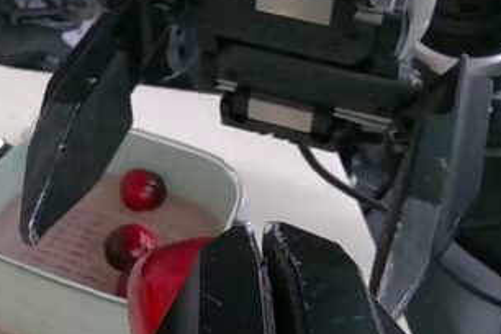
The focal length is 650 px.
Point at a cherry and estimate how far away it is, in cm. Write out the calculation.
Pixel: (144, 190)
Edges: (120, 189), (166, 189)
Span in the image = 166 − 120 = 46 px
Actual span ≈ 3.1 cm
Depth = focal length × actual span ÷ span in the image = 650 × 3.1 ÷ 46 = 43.8 cm
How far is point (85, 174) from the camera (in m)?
0.153
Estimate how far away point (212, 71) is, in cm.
17.0
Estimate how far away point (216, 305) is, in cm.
7.1
